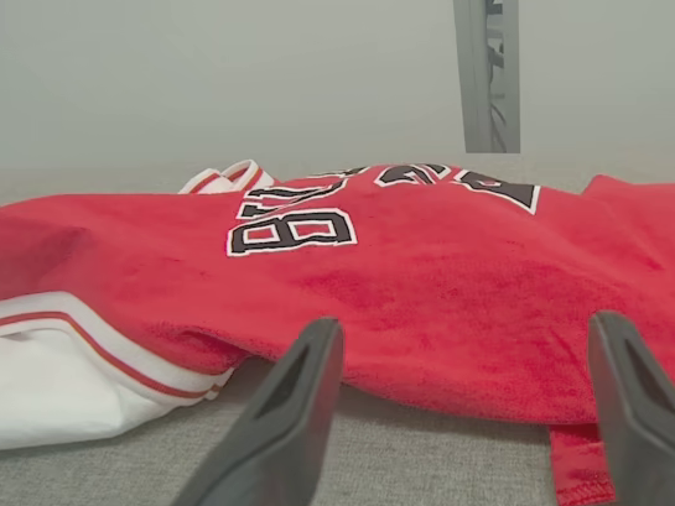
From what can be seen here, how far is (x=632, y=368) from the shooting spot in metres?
0.082

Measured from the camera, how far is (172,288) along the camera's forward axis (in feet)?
0.821

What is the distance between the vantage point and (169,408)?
0.241 m

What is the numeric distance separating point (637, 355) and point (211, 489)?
0.199 ft

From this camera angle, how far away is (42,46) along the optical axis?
0.844 metres

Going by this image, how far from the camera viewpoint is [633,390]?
78 mm

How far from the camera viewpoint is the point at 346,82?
2.436 ft

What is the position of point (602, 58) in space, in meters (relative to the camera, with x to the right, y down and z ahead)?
(0.288, -0.215, 0.637)

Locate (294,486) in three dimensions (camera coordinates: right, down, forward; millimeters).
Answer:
(-6, 31, 83)

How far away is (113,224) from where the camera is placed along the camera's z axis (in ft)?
0.918

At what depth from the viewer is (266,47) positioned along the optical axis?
752 mm

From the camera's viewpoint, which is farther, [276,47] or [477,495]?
[276,47]

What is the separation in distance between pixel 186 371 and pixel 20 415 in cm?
6.2

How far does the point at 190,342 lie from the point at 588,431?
0.472 feet

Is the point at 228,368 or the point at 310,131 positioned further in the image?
the point at 310,131

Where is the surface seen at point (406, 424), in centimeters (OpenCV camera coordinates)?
(2.4, 6.2, 21.6)

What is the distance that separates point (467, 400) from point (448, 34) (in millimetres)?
566

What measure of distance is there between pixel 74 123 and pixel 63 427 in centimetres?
72.9

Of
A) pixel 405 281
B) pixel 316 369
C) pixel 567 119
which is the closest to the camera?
pixel 316 369

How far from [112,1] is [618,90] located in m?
0.598

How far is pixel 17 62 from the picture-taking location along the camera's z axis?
2.843ft

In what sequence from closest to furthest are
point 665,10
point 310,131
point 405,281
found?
point 405,281
point 665,10
point 310,131

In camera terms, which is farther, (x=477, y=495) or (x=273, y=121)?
(x=273, y=121)
